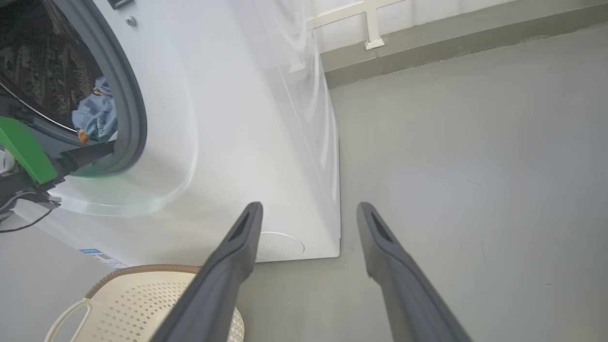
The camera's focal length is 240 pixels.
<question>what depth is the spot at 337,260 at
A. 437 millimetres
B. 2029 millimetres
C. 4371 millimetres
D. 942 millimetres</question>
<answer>A</answer>
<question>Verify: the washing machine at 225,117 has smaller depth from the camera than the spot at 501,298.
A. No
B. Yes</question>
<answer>B</answer>
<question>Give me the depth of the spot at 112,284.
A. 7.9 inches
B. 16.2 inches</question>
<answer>B</answer>
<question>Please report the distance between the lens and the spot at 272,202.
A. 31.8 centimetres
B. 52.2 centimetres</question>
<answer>A</answer>
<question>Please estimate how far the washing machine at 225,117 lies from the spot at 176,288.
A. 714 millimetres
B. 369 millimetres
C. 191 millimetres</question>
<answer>B</answer>
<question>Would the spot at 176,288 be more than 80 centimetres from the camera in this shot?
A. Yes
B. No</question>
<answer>B</answer>
